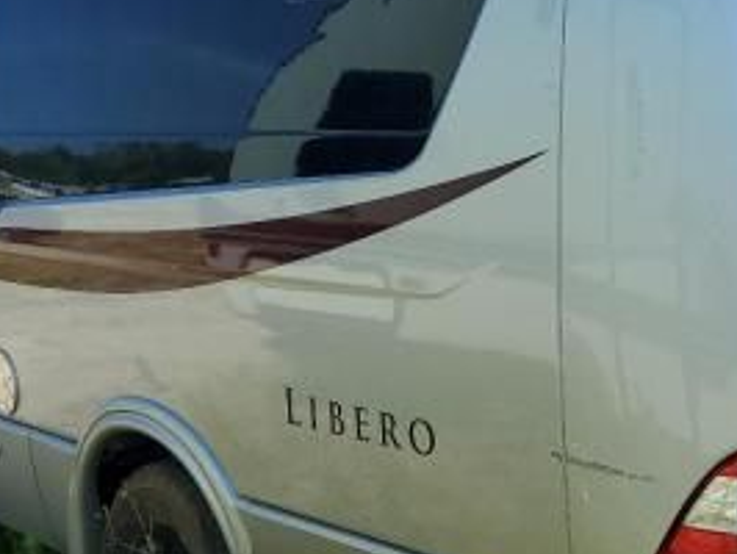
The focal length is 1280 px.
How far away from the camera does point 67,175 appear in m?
4.18

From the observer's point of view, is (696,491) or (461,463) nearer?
(696,491)

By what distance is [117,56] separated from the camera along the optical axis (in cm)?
398

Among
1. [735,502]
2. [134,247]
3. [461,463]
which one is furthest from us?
[134,247]

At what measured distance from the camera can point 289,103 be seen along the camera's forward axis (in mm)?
3262

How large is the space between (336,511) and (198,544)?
70 cm

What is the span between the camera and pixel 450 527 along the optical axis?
283cm

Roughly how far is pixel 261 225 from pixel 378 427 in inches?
25.1

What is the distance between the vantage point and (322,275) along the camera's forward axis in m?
3.09

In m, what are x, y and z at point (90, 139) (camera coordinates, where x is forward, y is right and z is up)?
(4.08, -0.84, 0.42)

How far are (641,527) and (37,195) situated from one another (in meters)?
2.60

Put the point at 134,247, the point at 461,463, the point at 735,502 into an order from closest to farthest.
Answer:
the point at 735,502
the point at 461,463
the point at 134,247

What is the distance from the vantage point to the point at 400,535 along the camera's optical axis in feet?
9.78

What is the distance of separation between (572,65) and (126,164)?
1.79 meters

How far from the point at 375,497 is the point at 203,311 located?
789 mm

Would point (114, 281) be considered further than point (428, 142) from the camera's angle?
Yes

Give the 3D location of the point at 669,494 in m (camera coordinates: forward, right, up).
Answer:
(2.36, 0.56, -0.41)

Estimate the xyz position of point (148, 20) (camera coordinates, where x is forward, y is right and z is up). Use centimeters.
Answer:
(383, -63, 75)

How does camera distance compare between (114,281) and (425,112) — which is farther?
(114,281)

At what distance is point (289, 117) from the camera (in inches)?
128

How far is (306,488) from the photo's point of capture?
3.22 metres

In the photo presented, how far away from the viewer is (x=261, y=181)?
131 inches

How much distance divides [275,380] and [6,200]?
1.67 meters
